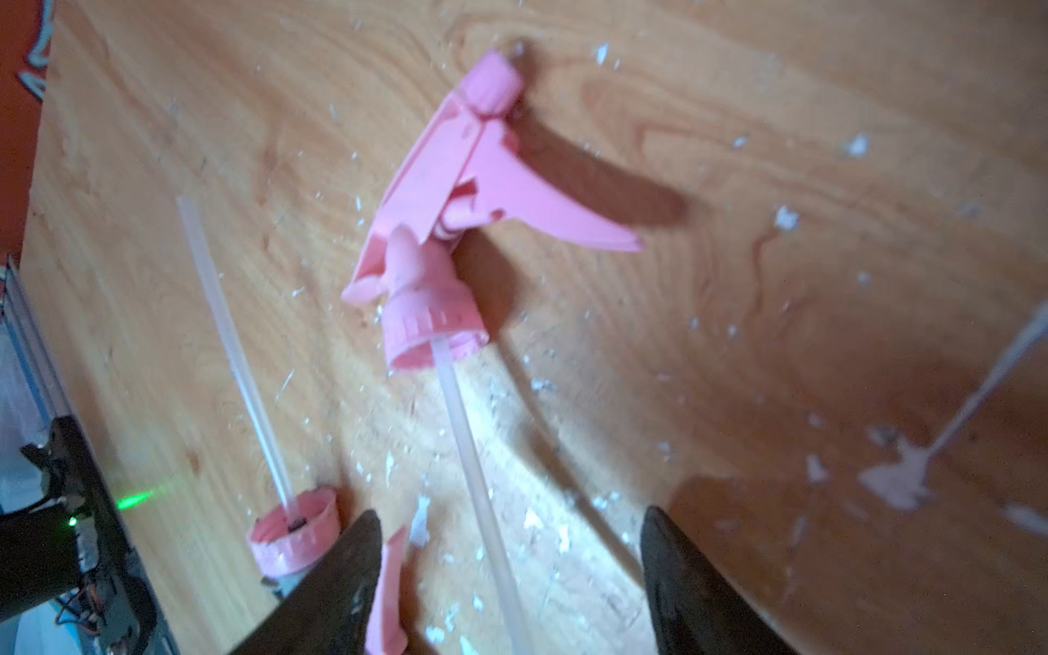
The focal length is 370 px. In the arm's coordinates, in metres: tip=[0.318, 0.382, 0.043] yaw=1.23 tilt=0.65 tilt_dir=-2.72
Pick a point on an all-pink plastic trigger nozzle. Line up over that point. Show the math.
All-pink plastic trigger nozzle: at (464, 183)
Going straight down, the gripper lands at: (548, 492)
Error right in the picture ≈ -0.017 m
Error up in the picture ≈ 0.086 m
Picture right, in the arm's axes = (cos(yaw), sin(yaw)) = (cos(1.23), sin(1.23)) = (0.334, 0.942)
Picture up, in the arm's axes = (-sin(yaw), cos(yaw)) = (-0.942, 0.334)
Move = error right · picture right + error up · picture up = -0.017 · (0.334, 0.942) + 0.086 · (-0.942, 0.334) = (-0.087, 0.013) m
Target = tip + move = (0.318, 0.382) + (-0.087, 0.013) = (0.231, 0.395) m
Distance to move = √((-0.087)² + 0.013²) = 0.088 m
Lined up already (within 0.02 m)? 0.088 ≥ 0.02, so no
